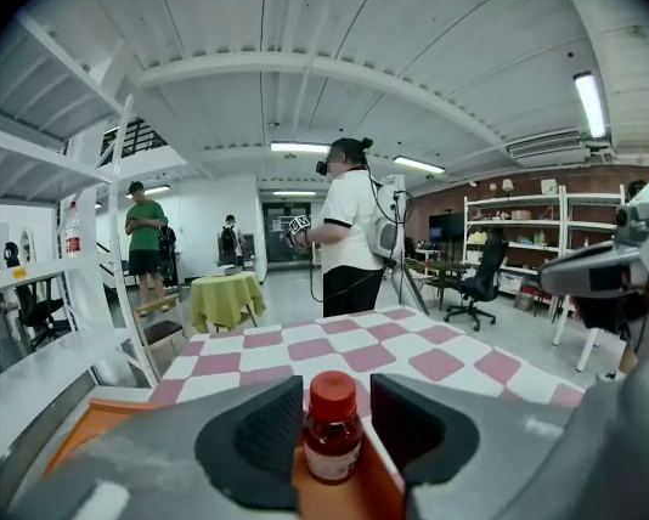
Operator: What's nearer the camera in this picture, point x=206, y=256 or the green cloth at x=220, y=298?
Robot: green cloth at x=220, y=298
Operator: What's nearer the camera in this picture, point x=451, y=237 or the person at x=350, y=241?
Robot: person at x=350, y=241
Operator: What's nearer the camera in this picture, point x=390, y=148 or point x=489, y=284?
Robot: point x=489, y=284
